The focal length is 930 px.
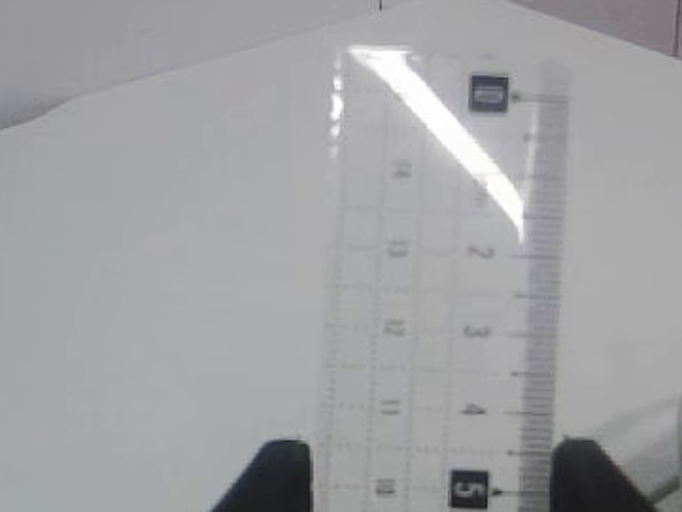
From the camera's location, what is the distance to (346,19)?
2.888 feet

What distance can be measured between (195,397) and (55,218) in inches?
8.81

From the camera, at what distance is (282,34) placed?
2.816 feet

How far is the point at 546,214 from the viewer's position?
11.5 cm

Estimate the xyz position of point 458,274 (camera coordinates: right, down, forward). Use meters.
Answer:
(0.015, 0.002, 0.116)

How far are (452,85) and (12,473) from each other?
0.363m

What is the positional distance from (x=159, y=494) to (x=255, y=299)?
138mm

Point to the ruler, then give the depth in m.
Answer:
(441, 467), 0.118 m

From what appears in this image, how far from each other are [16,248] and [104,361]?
0.147m

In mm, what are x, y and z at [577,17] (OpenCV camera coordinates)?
(262, -265, 1020)

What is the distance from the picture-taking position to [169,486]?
0.400 m

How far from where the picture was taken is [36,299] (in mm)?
536

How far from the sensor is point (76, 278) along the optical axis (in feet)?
1.806

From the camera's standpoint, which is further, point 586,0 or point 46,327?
point 586,0

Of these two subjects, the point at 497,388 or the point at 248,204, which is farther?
the point at 248,204

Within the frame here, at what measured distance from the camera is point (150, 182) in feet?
2.112

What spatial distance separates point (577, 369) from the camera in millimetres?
426

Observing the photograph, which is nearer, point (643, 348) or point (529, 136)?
point (529, 136)
